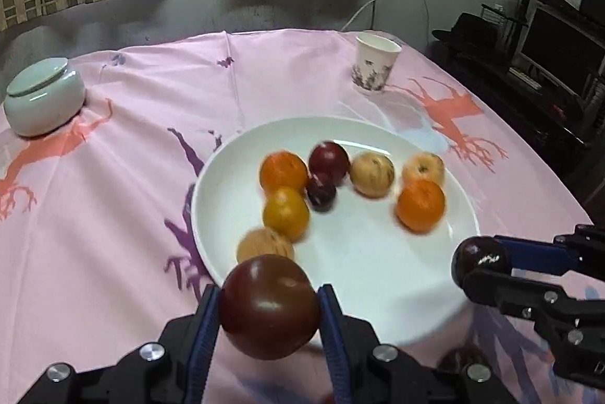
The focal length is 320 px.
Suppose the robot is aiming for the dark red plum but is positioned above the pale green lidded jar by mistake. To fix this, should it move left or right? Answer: right
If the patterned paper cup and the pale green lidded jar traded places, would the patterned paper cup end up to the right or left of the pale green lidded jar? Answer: left
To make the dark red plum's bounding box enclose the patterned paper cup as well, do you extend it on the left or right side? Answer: right
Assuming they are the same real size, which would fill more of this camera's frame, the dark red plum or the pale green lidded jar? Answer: the dark red plum
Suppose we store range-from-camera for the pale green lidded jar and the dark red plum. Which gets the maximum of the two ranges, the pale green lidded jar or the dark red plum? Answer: the pale green lidded jar
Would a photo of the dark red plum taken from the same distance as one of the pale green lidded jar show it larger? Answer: no
